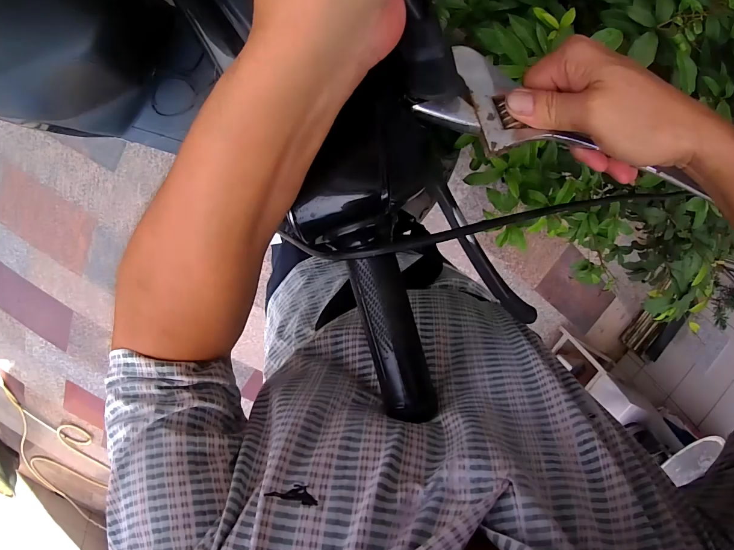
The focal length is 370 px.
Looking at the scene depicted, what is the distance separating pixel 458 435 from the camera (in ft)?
0.647

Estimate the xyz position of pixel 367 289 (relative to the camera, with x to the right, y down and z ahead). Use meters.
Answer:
(0.000, 0.009, 0.232)

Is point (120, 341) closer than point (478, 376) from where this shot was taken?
Yes

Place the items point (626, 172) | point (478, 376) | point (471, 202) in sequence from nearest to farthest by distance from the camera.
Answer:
1. point (626, 172)
2. point (478, 376)
3. point (471, 202)

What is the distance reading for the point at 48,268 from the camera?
1226 mm

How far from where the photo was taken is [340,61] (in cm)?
12.6

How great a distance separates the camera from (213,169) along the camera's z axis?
149mm

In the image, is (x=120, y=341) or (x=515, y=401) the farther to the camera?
(x=515, y=401)

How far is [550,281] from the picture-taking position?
1.735m

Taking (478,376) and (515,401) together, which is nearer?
(515,401)

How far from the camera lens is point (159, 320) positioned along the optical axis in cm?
18.8

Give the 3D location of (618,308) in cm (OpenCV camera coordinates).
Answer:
(155.6, 20.0, 190.1)

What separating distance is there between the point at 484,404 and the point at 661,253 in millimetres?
898

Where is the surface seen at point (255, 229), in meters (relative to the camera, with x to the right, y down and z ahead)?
(-0.058, -0.024, 0.187)

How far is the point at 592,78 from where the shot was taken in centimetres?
15.2

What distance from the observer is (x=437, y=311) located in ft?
1.068

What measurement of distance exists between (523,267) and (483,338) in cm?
147.4

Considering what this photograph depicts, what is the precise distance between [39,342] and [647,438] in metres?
3.186

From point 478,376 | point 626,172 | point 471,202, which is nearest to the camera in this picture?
point 626,172

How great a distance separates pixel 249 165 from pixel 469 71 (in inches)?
5.81

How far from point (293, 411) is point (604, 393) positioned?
162.3 centimetres

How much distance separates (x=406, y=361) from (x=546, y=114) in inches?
6.97

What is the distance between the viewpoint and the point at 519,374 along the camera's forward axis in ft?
0.838
